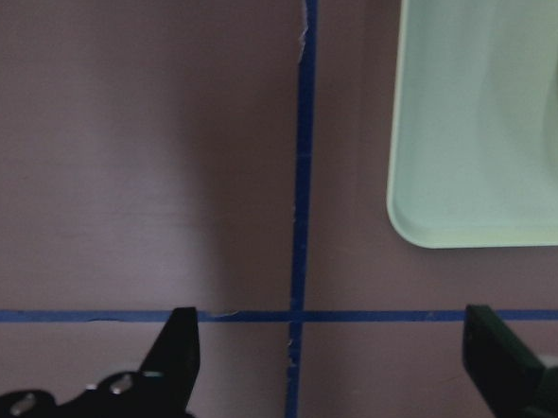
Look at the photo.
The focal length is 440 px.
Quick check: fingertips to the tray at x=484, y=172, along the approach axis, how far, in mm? 155 millimeters
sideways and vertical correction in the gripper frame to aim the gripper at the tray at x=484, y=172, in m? Right 0.112 meters / up 0.033 meters
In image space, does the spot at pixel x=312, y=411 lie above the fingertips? No
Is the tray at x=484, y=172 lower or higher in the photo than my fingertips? Higher
